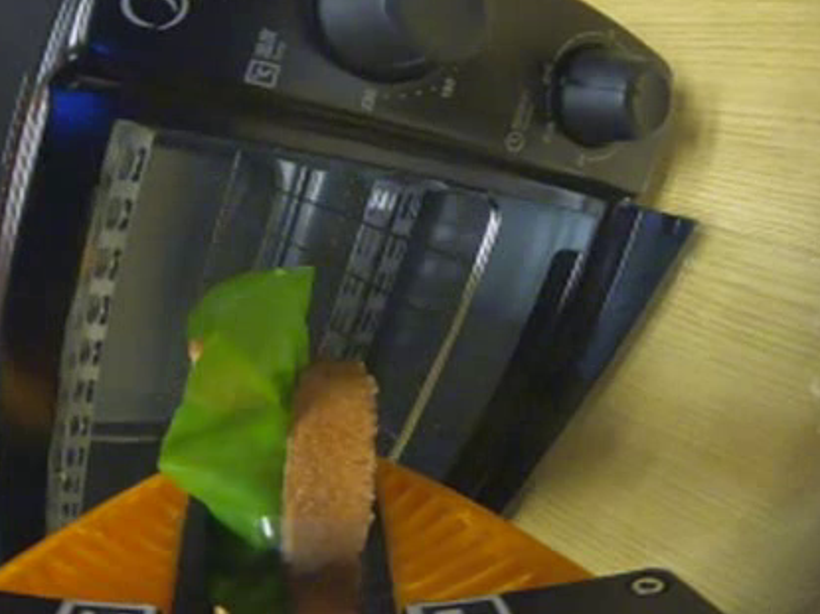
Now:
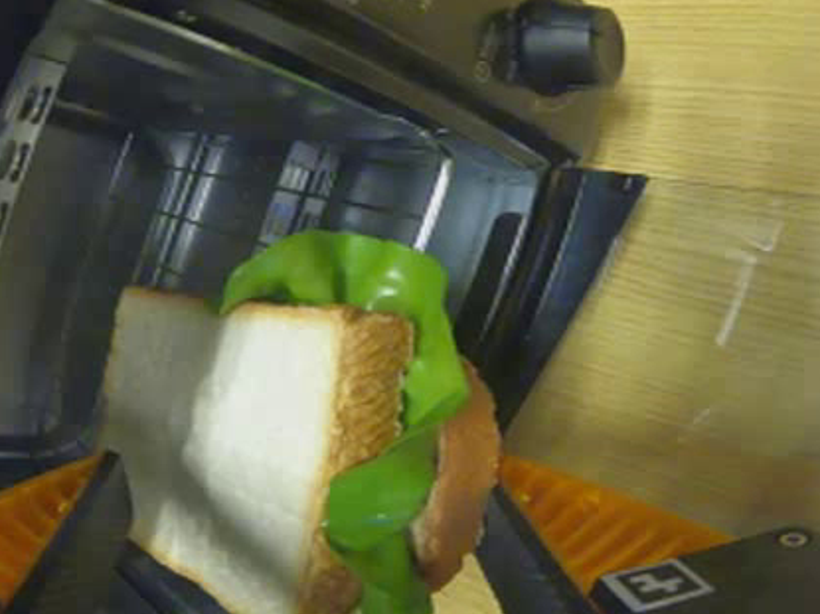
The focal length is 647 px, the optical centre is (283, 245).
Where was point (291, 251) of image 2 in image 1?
moved
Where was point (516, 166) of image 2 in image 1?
[571, 209]
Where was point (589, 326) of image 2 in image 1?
[643, 350]
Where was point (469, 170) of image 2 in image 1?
[532, 203]
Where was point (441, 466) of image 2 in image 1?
moved
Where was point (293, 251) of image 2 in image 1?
moved
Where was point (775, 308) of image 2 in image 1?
[812, 350]
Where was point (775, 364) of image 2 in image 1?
[805, 404]
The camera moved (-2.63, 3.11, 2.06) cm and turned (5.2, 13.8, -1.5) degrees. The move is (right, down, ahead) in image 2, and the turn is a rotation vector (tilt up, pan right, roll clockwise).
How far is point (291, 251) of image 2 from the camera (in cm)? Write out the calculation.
In image 1: it moved, so can't triangulate
Estimated depth: about 14.6 cm
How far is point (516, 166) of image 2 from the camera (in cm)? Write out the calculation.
In image 1: (571, 209)
Lens distortion: too large to triangulate
Estimated depth: about 18.1 cm
